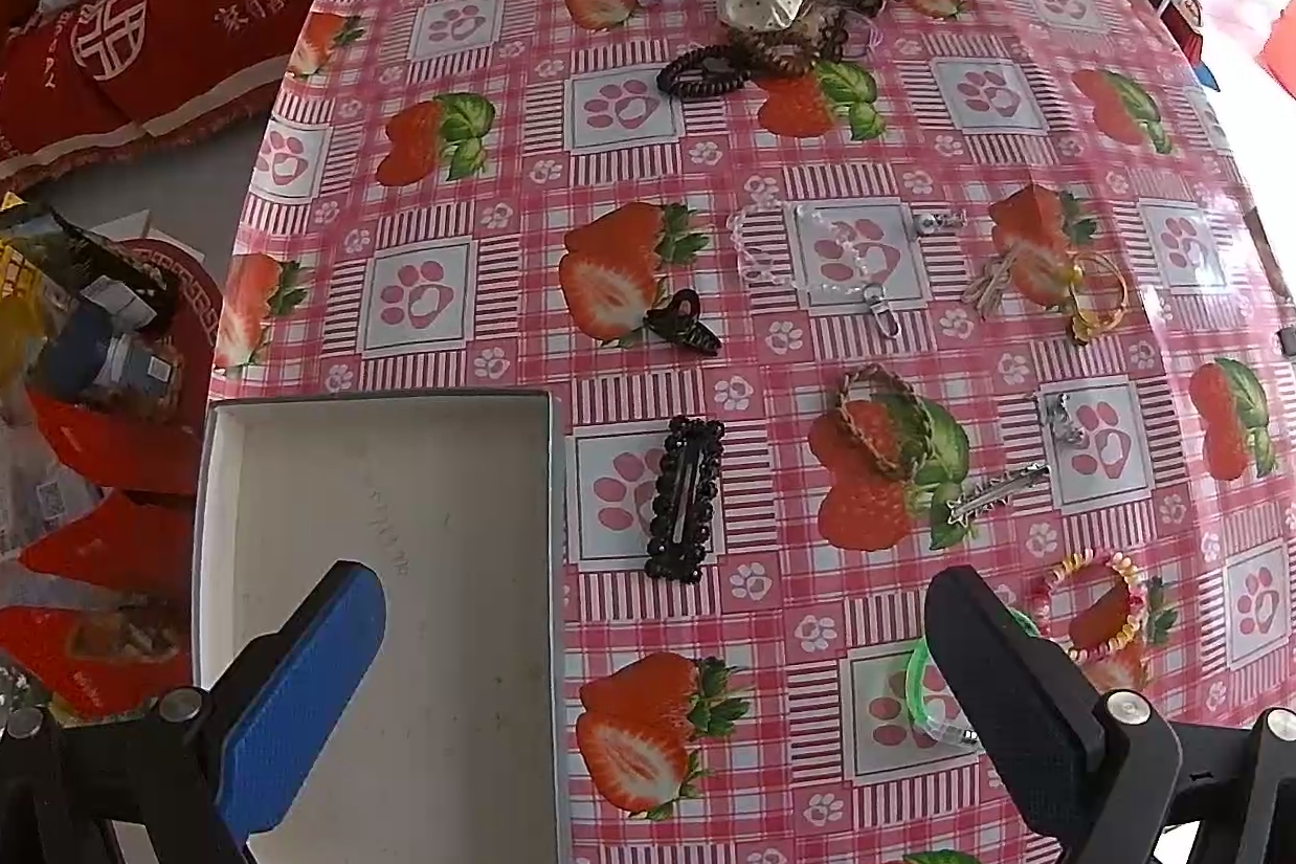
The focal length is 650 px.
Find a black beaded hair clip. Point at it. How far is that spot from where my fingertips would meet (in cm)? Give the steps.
Where the fingertips would meet: at (649, 548), depth: about 13.1 cm
Black beaded hair clip: at (687, 486), depth: about 30.0 cm
Ahead = object depth - fingertip depth = 30.0 - 13.1 = 16.9 cm
Right of the fingertips: about 1.8 cm
Down from the fingertips: about 1.5 cm
Total distance = sqrt(ahead^2 + right^2 + down^2) = sqrt(16.9^2 + 1.8^2 + 1.5^2) = 17.1 cm
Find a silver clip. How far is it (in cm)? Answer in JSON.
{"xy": [996, 490], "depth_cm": 29.1}
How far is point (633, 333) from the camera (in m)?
0.336
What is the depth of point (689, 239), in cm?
34.9
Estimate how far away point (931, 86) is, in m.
0.372
